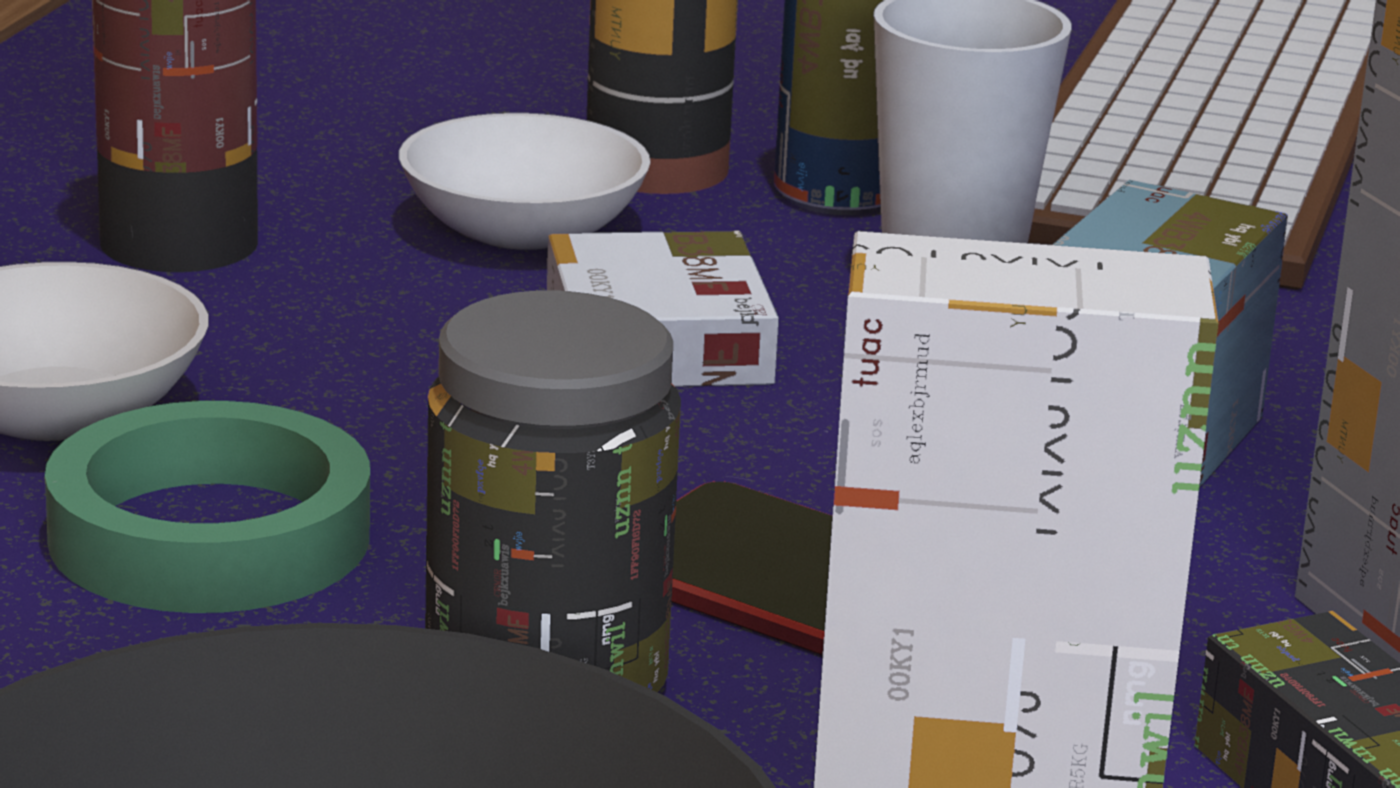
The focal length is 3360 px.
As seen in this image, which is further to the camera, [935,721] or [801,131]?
[801,131]

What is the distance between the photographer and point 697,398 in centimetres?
117.9

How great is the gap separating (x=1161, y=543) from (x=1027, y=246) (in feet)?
0.26

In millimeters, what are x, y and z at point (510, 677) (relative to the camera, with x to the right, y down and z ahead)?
(-52, 77, 917)

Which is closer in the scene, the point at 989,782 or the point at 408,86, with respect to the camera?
the point at 989,782

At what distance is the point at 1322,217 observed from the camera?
1331 mm

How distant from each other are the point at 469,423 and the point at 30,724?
0.14m

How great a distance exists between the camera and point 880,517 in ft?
2.67

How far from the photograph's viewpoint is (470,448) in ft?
3.05

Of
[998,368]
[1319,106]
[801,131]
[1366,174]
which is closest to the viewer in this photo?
[998,368]

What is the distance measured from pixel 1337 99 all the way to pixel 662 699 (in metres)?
0.65

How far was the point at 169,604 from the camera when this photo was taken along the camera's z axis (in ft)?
3.35

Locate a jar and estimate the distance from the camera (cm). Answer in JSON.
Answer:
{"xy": [555, 479], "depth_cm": 92.5}

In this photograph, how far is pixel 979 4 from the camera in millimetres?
1266

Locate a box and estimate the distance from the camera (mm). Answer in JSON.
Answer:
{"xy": [682, 295], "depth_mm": 1194}

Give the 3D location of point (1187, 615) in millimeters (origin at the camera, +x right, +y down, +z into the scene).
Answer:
(152, 69, 1049)

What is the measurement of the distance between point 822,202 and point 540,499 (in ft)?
1.42

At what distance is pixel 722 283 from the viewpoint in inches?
47.45

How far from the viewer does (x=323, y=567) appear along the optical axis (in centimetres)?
103.6
